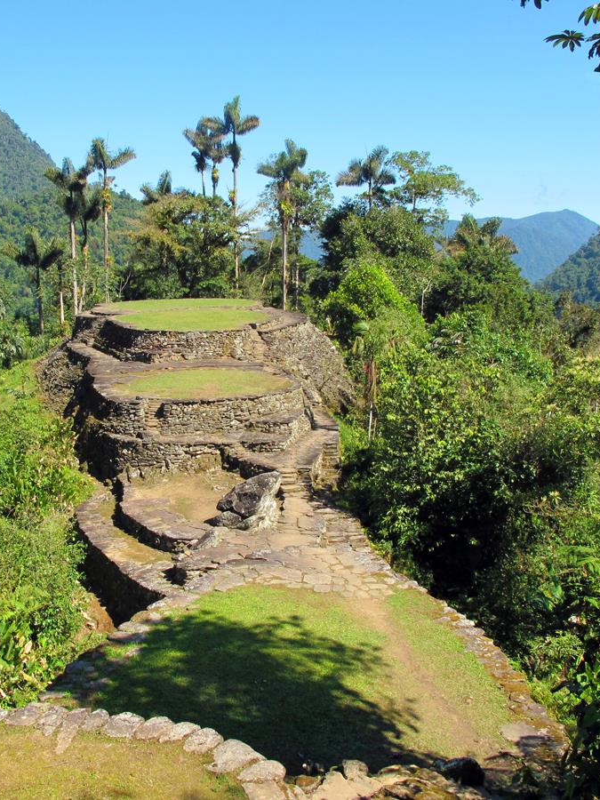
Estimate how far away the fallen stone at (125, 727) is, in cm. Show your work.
Edge pixels: (100, 733), (144, 720)
Real size ≈ 29.8 cm
Size in pixels = √((144 − 100)² + (733 − 720)²) = 46 px
Focal length ≈ 710 px
Distance = focal length × real size / size in pixels = 710 × 29.8 / 46 = 460.0 cm
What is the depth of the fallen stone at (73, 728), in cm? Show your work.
Edge pixels: (82, 708), (55, 753)
Real size ≈ 34.6 cm
Size in pixels = √((82 − 55)² + (753 − 708)²) = 52 px
Distance = focal length × real size / size in pixels = 710 × 34.6 / 52 = 472.4 cm
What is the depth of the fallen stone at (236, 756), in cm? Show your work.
Edge pixels: (209, 769), (252, 748)
Real size ≈ 30.0 cm
Size in pixels = √((252 − 209)² + (769 − 748)²) = 48 px
Distance = focal length × real size / size in pixels = 710 × 30.0 / 48 = 443.8 cm
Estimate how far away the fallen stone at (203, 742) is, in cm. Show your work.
Edge pixels: (186, 751), (216, 731)
Real size ≈ 23.4 cm
Size in pixels = √((216 − 186)² + (751 − 731)²) = 36 px
Distance = focal length × real size / size in pixels = 710 × 23.4 / 36 = 461.5 cm
